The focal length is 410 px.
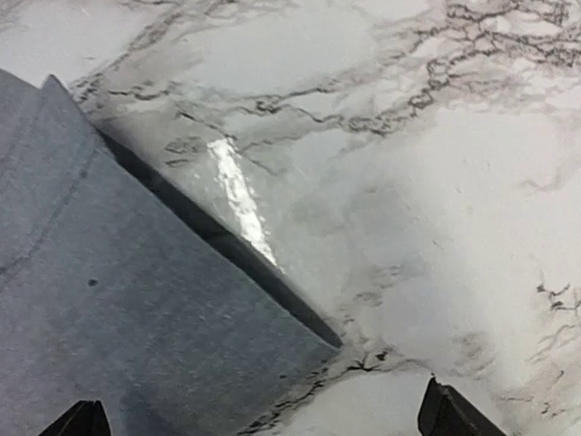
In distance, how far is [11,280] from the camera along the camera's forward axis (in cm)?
12.9

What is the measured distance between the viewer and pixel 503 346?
0.133 m

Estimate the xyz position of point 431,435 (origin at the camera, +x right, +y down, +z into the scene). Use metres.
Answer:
(0.039, 0.057, 0.095)

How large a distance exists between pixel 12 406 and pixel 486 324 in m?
0.176

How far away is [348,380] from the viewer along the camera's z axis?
0.137 metres

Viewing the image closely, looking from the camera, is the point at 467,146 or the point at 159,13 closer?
the point at 467,146

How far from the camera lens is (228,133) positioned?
6.15 inches

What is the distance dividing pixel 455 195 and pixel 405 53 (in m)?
0.060

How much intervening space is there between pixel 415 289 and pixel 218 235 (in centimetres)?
7.4

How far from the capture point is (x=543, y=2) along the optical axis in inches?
5.95

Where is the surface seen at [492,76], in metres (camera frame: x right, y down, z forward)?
(0.083, -0.057, 0.149)

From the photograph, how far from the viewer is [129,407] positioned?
0.375 feet

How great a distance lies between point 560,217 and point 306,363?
0.111 metres

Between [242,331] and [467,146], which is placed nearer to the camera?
[242,331]

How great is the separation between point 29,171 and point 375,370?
151 mm

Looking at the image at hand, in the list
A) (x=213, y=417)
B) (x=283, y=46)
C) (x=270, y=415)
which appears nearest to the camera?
(x=213, y=417)

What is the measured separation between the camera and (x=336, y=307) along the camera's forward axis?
0.142 meters

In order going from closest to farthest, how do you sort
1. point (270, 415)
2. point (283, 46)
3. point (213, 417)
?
point (213, 417), point (270, 415), point (283, 46)

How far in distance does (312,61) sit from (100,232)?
103mm

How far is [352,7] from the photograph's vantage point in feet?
0.523

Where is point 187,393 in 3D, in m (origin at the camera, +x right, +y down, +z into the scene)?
(-0.030, 0.053, 0.115)

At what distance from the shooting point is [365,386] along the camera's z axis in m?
0.136
